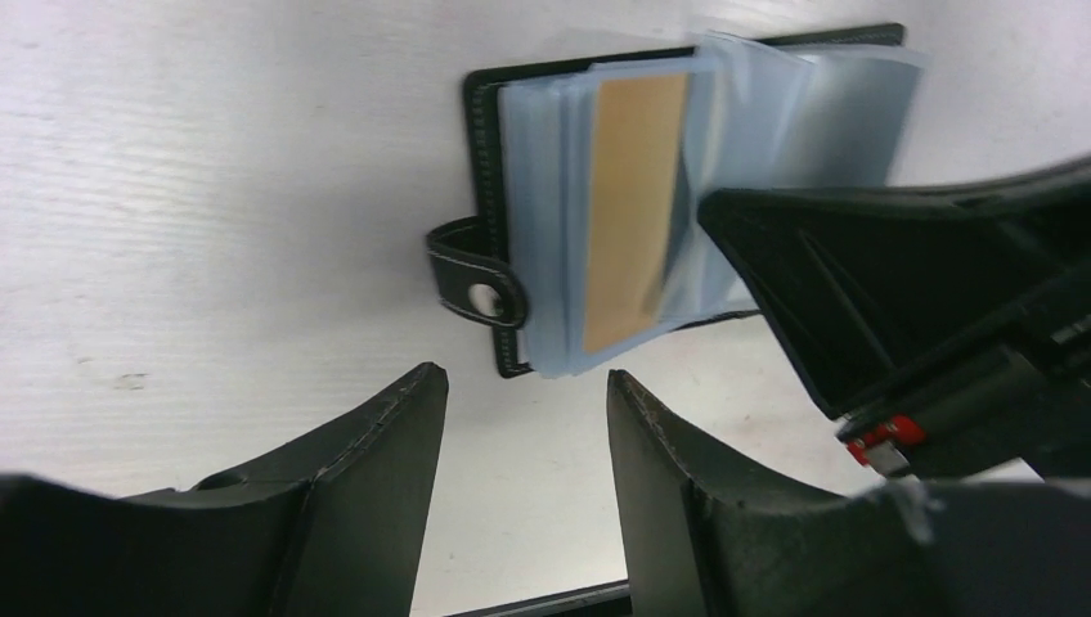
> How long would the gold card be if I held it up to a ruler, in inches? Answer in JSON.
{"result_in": 3.5}
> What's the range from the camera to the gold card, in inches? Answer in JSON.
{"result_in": 6.4}
